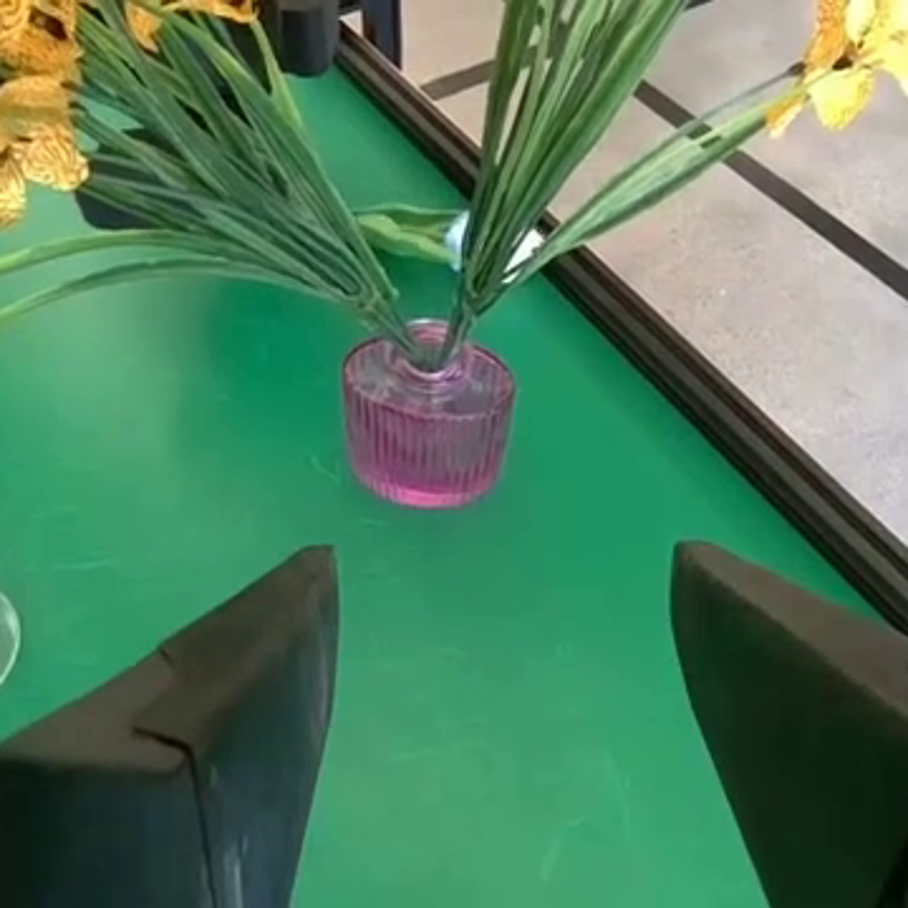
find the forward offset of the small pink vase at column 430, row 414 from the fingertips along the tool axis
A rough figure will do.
0.21 meters

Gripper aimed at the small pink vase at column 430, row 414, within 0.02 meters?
No

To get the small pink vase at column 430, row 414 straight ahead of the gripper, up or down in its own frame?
Down

